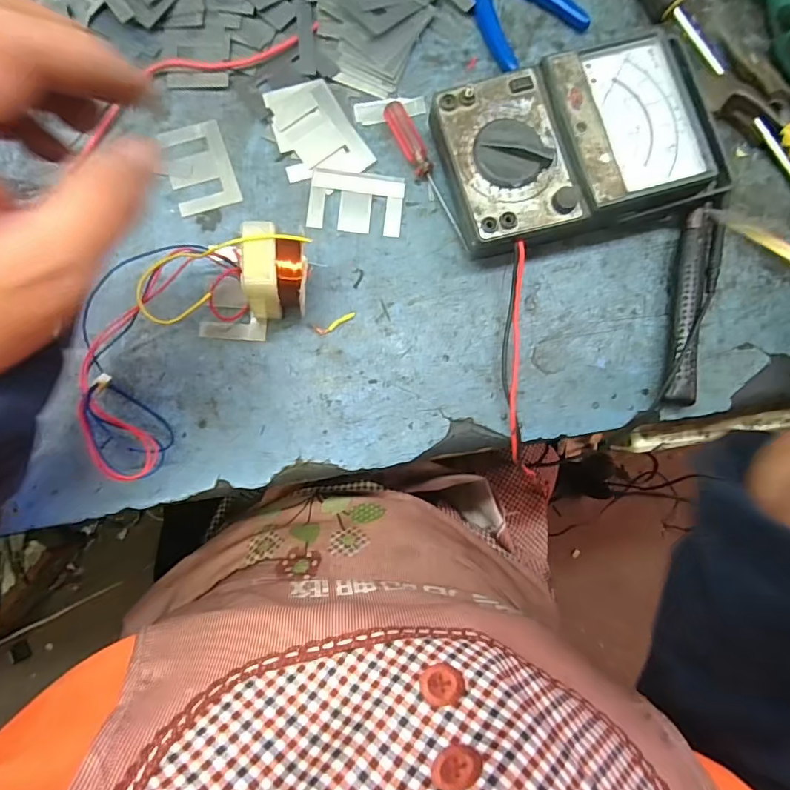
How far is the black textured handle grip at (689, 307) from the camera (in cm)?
34.0
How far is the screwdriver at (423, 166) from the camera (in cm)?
34.5
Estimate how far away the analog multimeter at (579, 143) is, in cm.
33.5
